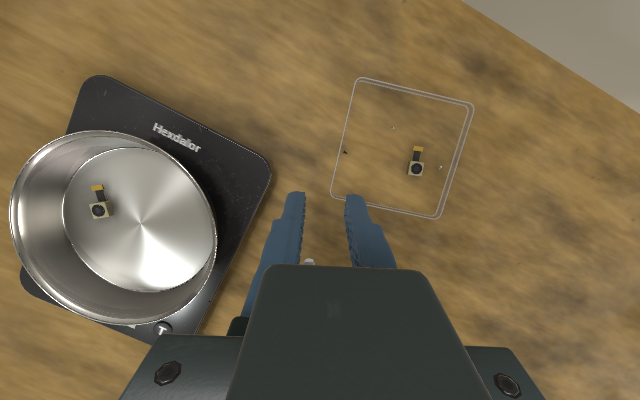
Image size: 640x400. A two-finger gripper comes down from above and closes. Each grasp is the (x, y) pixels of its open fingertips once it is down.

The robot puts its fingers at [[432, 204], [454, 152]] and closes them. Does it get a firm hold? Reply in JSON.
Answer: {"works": false, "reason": "misses"}

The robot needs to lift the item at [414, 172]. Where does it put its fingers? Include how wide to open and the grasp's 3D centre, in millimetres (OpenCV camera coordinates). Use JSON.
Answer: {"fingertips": [[395, 162], [432, 173]], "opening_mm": 37, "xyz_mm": [87, -30, 244]}

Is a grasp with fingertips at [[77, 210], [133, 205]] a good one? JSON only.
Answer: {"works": true}

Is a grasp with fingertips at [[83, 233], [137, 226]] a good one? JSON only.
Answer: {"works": false, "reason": "misses"}

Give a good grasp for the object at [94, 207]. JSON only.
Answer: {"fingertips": [[84, 210], [126, 206]]}

